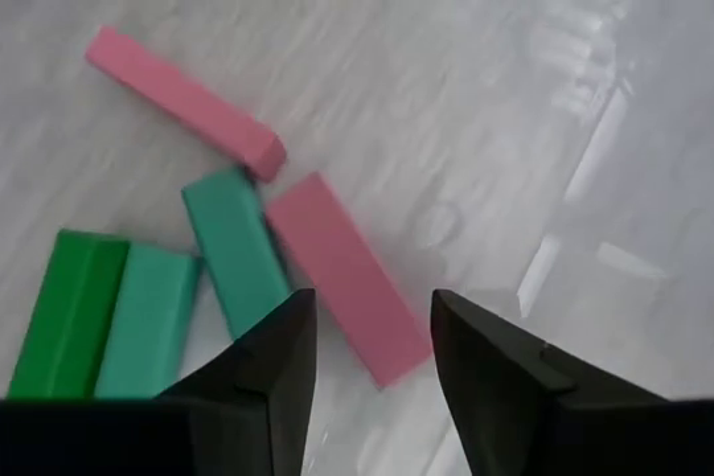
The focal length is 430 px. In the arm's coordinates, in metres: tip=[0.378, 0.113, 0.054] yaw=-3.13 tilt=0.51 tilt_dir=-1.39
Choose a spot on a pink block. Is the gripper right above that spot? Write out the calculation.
Pink block: at (225, 126)
Spot straight below the gripper: (370, 311)
Gap right in the picture: about -0.048 m
Gap up in the picture: about 0.062 m
Picture right, in the arm's axes = (cos(yaw), sin(yaw)) = (cos(-3.13), sin(-3.13)) = (-1.000, -0.012)
Picture up, in the arm's axes = (-sin(yaw), cos(yaw)) = (0.012, -1.000)
Move = gap right * picture right + gap up * picture up = -0.048 * (-1.000, -0.012) + 0.062 * (0.012, -1.000) = (0.049, -0.061) m
Goal = tip + move = (0.378, 0.113) + (0.049, -0.061) = (0.427, 0.052) m
Length of the move = sqrt(0.049^2 + (-0.061)^2) = 0.078 m
Lined up (within 0.02 m)? 0.078 >= 0.02, so no
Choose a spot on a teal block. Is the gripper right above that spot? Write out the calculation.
Teal block: at (146, 344)
Spot straight below the gripper: (370, 311)
Gap right in the picture: about -0.079 m
Gap up in the picture: about -0.012 m
Picture right, in the arm's axes = (cos(yaw), sin(yaw)) = (cos(-3.13), sin(-3.13)) = (-1.000, -0.012)
Picture up, in the arm's axes = (-sin(yaw), cos(yaw)) = (0.012, -1.000)
Move = gap right * picture right + gap up * picture up = -0.079 * (-1.000, -0.012) + (-0.012) * (0.012, -1.000) = (0.079, 0.013) m
Goal = tip + move = (0.378, 0.113) + (0.079, 0.013) = (0.457, 0.126) m
Length of the move = sqrt(0.079^2 + 0.013^2) = 0.080 m
Lined up (within 0.02 m)? 0.080 >= 0.02, so no
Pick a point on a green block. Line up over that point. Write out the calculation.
Green block: at (57, 368)
Spot straight below the gripper: (370, 311)
Gap right in the picture: about -0.104 m
Gap up in the picture: about -0.020 m
Picture right, in the arm's axes = (cos(yaw), sin(yaw)) = (cos(-3.13), sin(-3.13)) = (-1.000, -0.012)
Picture up, in the arm's axes = (-sin(yaw), cos(yaw)) = (0.012, -1.000)
Move = gap right * picture right + gap up * picture up = -0.104 * (-1.000, -0.012) + (-0.020) * (0.012, -1.000) = (0.104, 0.021) m
Goal = tip + move = (0.378, 0.113) + (0.104, 0.021) = (0.482, 0.134) m
Length of the move = sqrt(0.104^2 + 0.021^2) = 0.106 m
Already lined up (within 0.02 m)? 0.106 >= 0.02, so no
